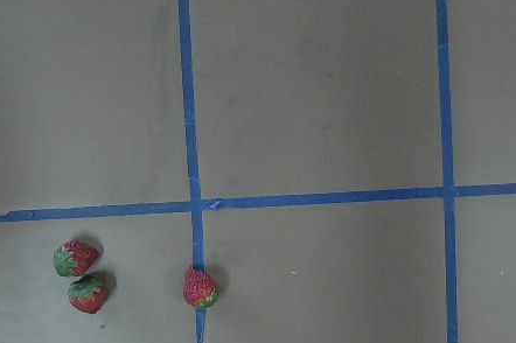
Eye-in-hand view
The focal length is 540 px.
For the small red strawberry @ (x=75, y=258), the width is 0.038 m.
